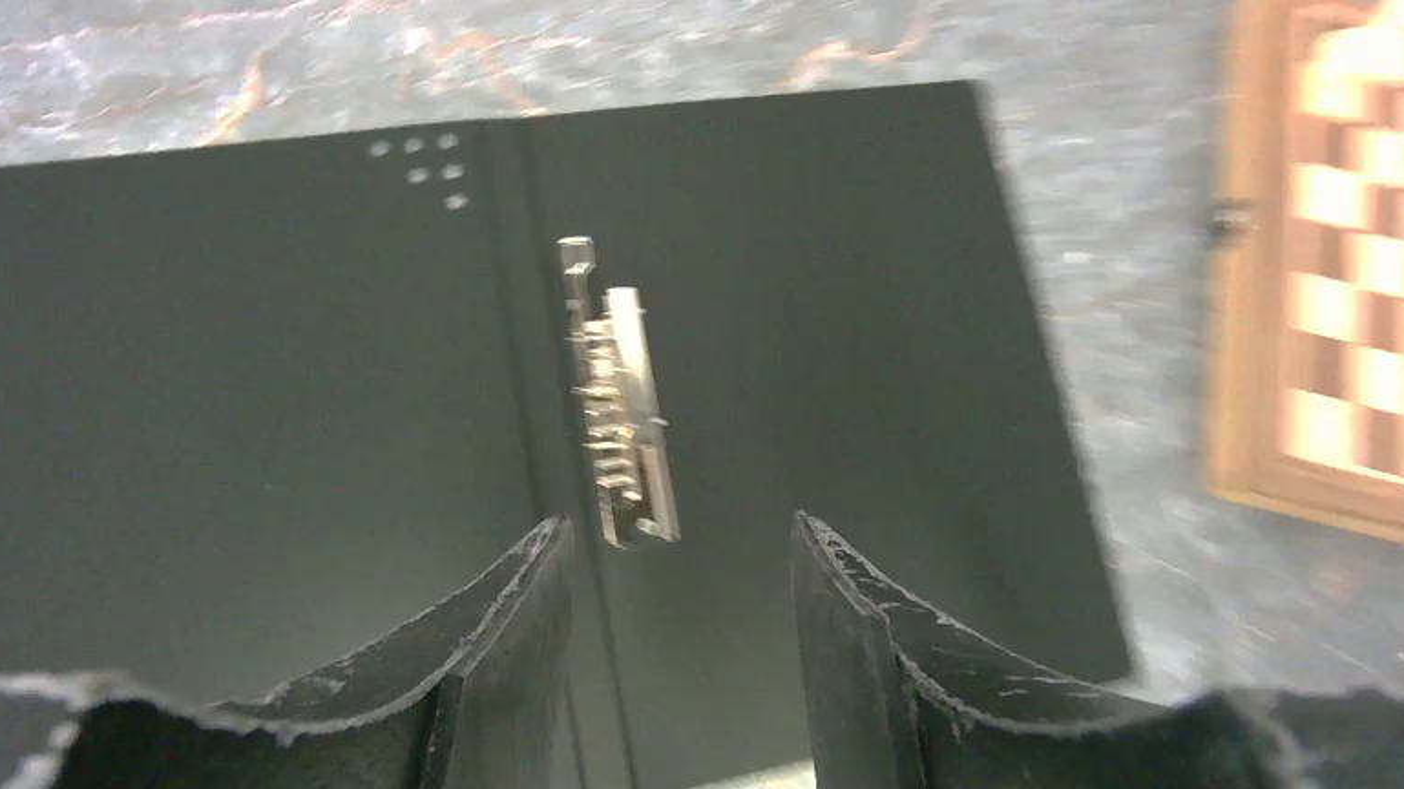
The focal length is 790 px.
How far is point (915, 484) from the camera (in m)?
0.361
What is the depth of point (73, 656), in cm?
30.0
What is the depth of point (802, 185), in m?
0.381
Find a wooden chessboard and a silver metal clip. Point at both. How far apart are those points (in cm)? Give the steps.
Wooden chessboard: at (1333, 346), depth ≈ 37.8 cm
Silver metal clip: at (614, 375), depth ≈ 34.9 cm
Difference in the image plane ≈ 34.5 cm
Depth difference = 37.8 - 34.9 = 2.9 cm
Straight-line distance = sqrt(difference in the image plane^2 + depth difference^2) = sqrt(34.5^2 + 2.9^2) = 34.6 cm
